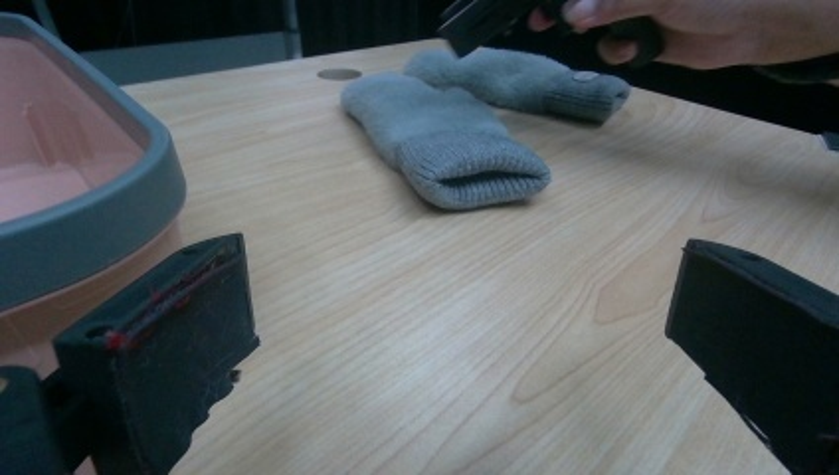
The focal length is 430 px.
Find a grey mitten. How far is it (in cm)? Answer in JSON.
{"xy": [519, 82], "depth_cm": 40.4}
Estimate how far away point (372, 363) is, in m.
0.167
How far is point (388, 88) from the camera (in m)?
0.349
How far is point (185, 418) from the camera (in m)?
0.066
